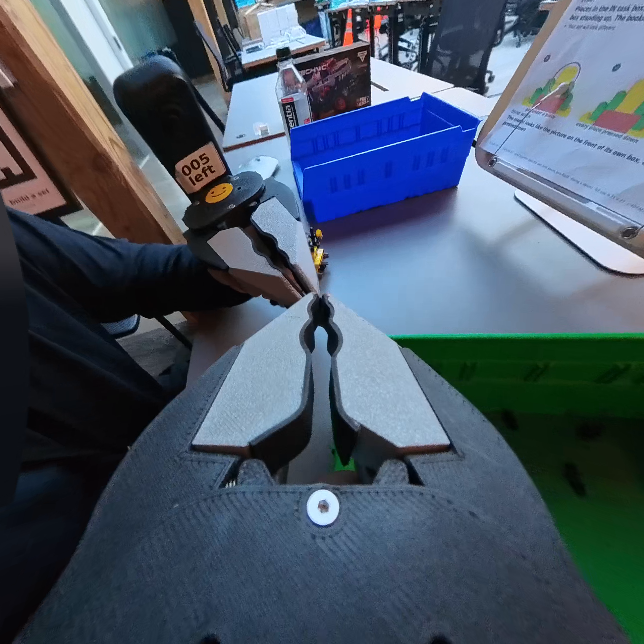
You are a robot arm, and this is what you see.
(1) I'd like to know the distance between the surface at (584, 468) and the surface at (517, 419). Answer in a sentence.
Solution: My estimate is 5.1 cm.
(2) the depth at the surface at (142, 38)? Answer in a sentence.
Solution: Its depth is about 440.7 cm.
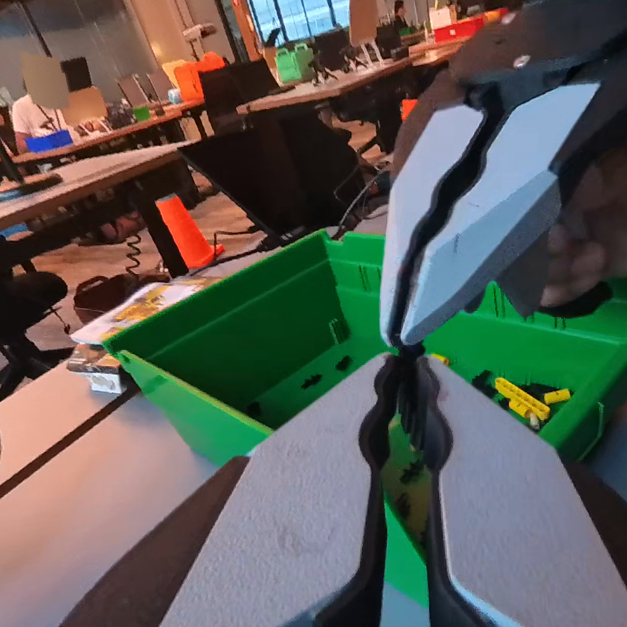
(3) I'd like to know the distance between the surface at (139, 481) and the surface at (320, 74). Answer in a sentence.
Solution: My estimate is 349.1 cm.
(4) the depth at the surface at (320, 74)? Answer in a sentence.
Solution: Its depth is about 352.5 cm.
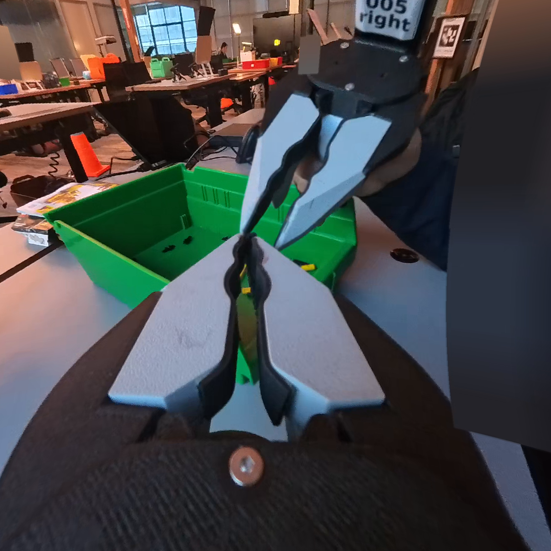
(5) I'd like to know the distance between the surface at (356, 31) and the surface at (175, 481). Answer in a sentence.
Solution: My estimate is 25.8 cm.
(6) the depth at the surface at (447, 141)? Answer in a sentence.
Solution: Its depth is about 91.1 cm.
